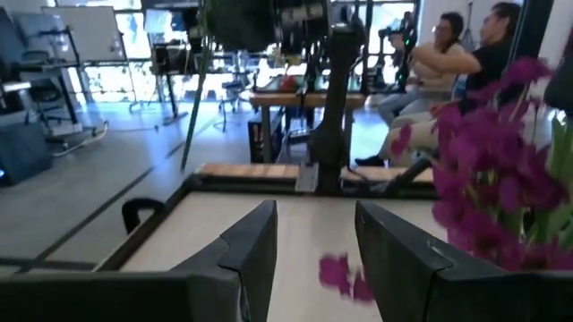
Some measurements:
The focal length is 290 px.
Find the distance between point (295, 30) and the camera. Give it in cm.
31.2 centimetres
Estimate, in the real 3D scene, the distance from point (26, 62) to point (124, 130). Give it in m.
1.363 metres
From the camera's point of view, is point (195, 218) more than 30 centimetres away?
Yes
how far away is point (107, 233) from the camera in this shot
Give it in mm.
2004 millimetres
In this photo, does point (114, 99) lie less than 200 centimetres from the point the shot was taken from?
No
